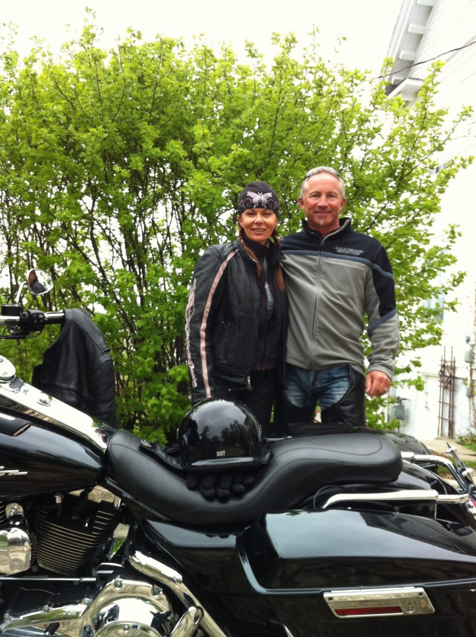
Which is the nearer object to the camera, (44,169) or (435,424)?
(44,169)

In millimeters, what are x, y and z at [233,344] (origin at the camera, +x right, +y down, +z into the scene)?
(-20, 114, 2361)

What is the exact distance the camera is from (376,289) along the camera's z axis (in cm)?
260

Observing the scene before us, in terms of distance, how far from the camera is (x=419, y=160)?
4.20 metres

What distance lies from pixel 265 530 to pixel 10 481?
759 millimetres

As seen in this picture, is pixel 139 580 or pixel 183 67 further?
pixel 183 67

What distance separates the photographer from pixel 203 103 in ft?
13.8

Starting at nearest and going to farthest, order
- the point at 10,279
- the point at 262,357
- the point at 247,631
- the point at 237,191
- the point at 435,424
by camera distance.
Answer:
1. the point at 247,631
2. the point at 262,357
3. the point at 237,191
4. the point at 10,279
5. the point at 435,424

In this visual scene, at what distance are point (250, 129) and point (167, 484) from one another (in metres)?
3.14

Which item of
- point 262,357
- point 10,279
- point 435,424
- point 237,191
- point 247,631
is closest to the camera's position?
point 247,631

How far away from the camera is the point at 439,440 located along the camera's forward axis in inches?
332

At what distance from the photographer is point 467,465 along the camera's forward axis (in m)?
5.90

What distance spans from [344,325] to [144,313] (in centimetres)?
189

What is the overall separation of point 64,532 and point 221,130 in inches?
123

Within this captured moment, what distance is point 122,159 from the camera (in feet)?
14.2

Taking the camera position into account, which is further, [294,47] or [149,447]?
[294,47]

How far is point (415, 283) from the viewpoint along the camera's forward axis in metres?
4.26

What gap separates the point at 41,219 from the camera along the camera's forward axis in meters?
4.14

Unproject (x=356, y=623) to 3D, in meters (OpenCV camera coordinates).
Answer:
(0.32, 0.81, 1.46)

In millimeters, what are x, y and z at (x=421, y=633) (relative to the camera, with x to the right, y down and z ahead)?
(487, 835, 1454)

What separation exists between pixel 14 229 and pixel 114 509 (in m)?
3.42

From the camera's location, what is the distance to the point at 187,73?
13.8 feet

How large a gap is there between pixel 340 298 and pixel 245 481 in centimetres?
117
